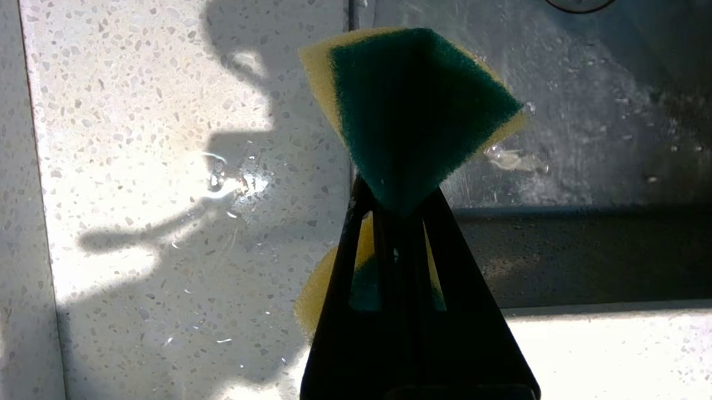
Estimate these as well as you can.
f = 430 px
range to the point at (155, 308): 238 mm
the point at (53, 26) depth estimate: 226 mm
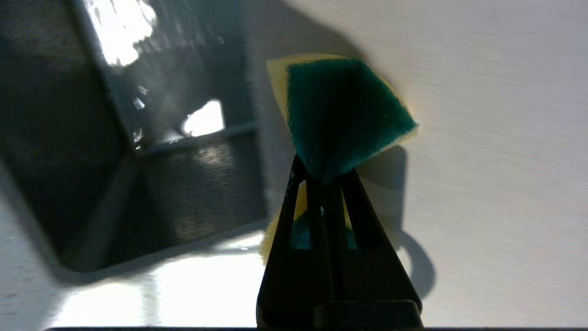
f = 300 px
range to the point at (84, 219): 217 mm
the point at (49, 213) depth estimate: 188 mm
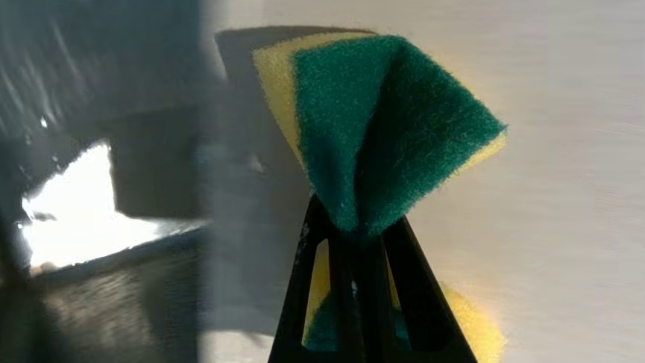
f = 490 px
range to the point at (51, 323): 305 mm
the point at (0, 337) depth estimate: 269 mm
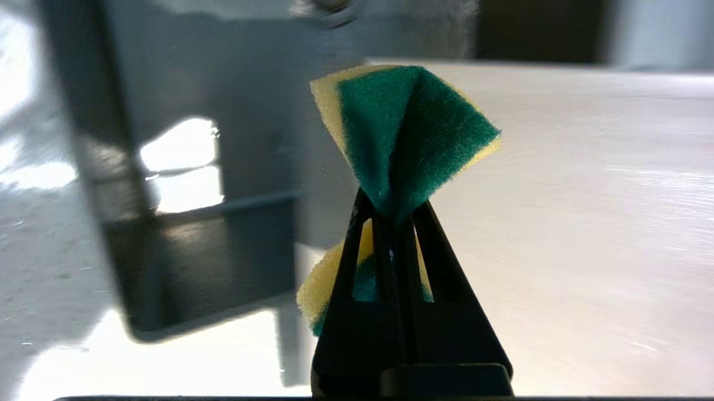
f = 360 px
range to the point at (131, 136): 373 mm
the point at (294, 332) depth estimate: 283 mm
